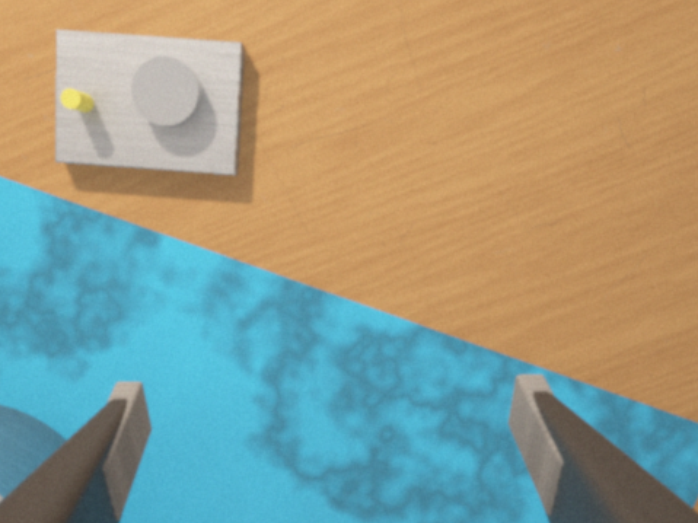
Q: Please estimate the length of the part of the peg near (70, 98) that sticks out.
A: Roughly 1.2 centimeters
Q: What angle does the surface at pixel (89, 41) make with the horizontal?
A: Roughly 0°
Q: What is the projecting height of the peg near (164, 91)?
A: Roughly 0.8 centimeters
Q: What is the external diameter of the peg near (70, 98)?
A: Roughly 0.7 centimeters
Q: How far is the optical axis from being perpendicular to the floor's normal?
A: Roughly 81°
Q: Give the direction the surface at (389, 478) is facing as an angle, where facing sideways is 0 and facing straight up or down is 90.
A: Roughly 90°
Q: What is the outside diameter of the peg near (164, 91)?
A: Roughly 2.4 centimeters
